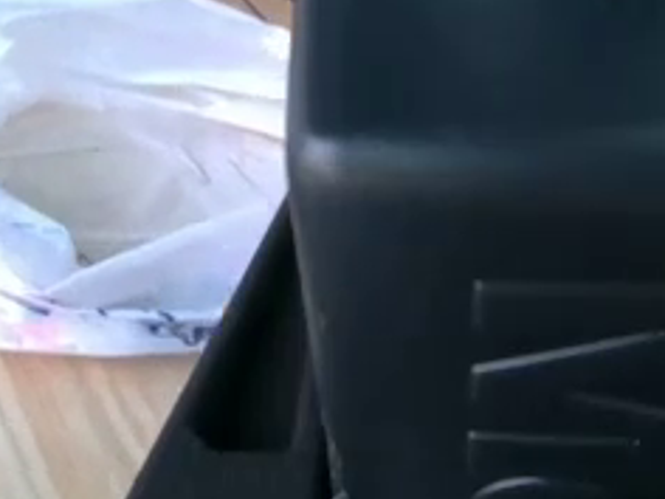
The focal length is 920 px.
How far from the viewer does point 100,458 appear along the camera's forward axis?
0.302m

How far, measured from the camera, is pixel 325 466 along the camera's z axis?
0.259ft

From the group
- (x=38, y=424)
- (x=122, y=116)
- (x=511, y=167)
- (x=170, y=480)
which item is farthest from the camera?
(x=122, y=116)

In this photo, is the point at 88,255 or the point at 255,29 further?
the point at 255,29

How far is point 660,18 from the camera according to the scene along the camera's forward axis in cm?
5.2

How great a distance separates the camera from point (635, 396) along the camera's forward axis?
0.059m

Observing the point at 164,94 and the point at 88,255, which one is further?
the point at 164,94

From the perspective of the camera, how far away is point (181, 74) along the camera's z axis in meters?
0.529

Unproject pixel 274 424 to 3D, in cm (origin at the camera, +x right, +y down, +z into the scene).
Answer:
(-0.5, 1.6, 8.5)

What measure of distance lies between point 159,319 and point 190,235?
0.128 feet

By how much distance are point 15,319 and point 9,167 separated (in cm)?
15.6

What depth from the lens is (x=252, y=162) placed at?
495mm

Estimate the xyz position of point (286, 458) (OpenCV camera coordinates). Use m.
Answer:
(-0.004, 0.017, 0.079)

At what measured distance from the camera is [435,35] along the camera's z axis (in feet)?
0.174

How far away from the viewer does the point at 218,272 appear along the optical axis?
344mm

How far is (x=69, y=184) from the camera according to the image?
44.0 centimetres

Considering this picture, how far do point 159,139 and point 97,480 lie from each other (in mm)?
246

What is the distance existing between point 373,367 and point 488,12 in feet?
0.076

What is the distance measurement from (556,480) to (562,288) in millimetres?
20

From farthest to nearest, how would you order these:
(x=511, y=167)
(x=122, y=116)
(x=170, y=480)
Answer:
(x=122, y=116) → (x=170, y=480) → (x=511, y=167)

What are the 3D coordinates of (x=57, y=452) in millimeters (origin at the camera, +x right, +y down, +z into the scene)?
(-84, 63, 302)

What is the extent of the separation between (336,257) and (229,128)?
483 mm
